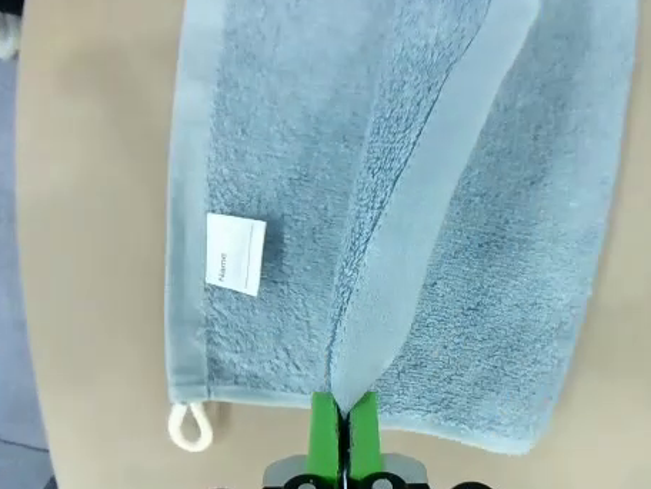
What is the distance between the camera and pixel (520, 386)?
8.6 inches
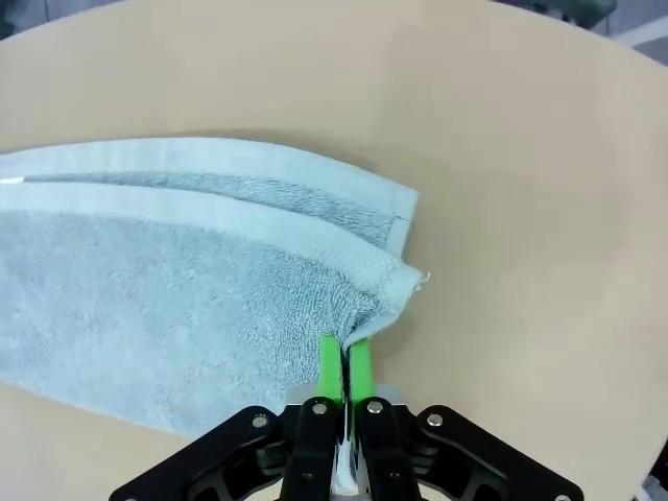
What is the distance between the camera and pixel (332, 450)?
3.4 inches
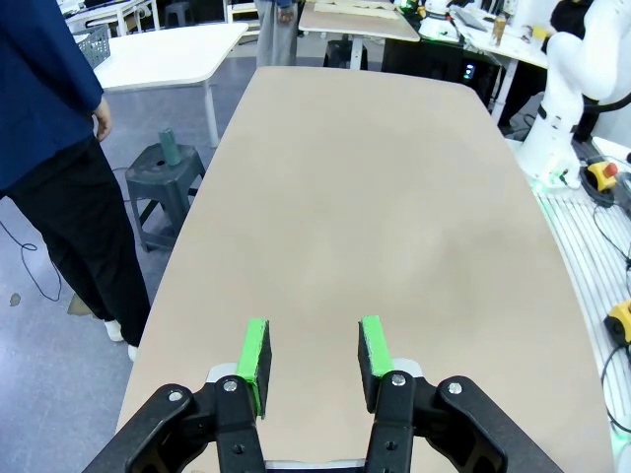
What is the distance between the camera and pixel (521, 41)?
70.3 inches
